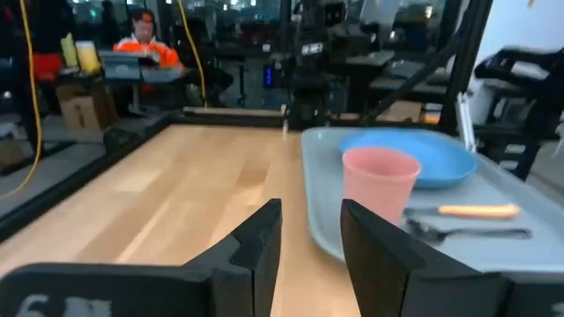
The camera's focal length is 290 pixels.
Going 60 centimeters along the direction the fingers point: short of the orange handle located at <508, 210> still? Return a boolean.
false
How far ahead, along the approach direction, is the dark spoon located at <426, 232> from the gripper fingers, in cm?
Approx. 21.5 centimeters.
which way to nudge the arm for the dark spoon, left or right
That's right.
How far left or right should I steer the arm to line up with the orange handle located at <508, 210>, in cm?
Roughly 30.9 centimeters to the right.
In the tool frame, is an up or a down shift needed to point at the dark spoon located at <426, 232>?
Shift down.
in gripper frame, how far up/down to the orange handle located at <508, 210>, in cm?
Go 14.8 centimeters down.
